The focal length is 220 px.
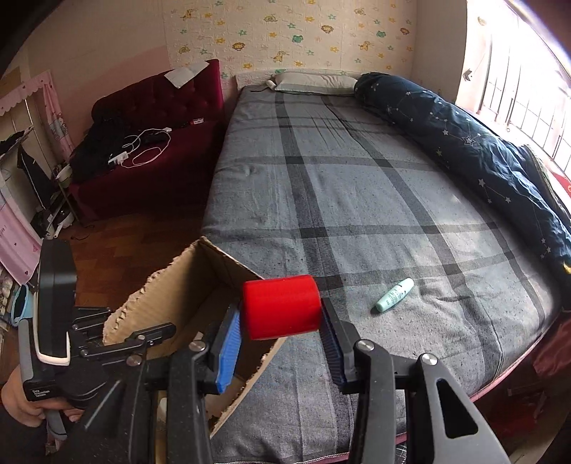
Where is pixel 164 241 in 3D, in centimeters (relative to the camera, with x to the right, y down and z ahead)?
(-69.8, -3.6, 117.9)

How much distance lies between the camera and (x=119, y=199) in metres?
1.18

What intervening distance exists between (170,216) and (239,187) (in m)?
0.99

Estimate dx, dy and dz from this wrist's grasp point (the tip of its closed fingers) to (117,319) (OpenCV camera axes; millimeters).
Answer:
(-150, 29, 20)

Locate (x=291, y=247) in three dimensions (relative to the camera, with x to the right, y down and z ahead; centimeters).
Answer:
(1.8, -0.1, 41.0)

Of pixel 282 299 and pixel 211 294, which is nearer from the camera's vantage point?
pixel 282 299

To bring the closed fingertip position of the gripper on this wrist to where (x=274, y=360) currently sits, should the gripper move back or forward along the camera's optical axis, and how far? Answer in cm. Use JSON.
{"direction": "forward", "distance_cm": 14.4}

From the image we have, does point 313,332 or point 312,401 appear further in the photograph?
point 313,332

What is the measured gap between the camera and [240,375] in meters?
0.21

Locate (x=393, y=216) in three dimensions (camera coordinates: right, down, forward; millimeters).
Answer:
(264, -74, 470)

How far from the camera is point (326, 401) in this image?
0.23 metres

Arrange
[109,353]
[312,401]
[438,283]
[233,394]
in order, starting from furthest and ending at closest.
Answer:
[438,283] > [312,401] > [233,394] > [109,353]

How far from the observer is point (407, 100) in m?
0.75

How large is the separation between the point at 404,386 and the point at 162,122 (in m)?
1.89

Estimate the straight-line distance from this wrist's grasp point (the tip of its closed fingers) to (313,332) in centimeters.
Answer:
20.2

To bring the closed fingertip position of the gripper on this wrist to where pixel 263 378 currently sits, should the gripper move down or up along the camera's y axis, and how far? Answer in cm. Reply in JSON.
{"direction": "down", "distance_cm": 13.7}

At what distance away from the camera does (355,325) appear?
31.2 cm

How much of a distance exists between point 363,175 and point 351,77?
1.36 meters

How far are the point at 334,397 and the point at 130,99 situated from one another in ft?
6.91

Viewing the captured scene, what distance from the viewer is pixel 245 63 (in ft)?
4.12

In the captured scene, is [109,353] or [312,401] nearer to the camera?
[109,353]

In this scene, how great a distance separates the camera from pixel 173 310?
211 millimetres

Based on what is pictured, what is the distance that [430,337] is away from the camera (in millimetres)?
280

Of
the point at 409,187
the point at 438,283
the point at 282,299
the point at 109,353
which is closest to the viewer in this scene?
the point at 282,299

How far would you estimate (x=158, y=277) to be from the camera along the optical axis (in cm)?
17.5

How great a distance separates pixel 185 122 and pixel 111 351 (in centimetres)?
172.8

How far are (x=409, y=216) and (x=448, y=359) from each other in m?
0.35
